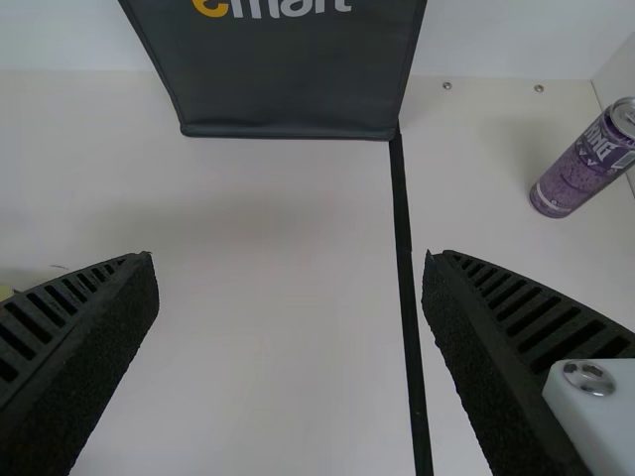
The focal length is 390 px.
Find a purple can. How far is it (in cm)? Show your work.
Location: (600, 156)
Endpoints: (574, 143), (612, 180)
Size in pixels = sqrt((612 - 574)^2 + (180 - 143)^2) = 53 px
Real size: about 5.6 cm
Depth = focal length * real size / size in pixels = 390 * 5.6 / 53 = 41.2 cm
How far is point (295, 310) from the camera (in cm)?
44.0
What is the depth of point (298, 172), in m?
0.516
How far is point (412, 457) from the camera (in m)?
0.382
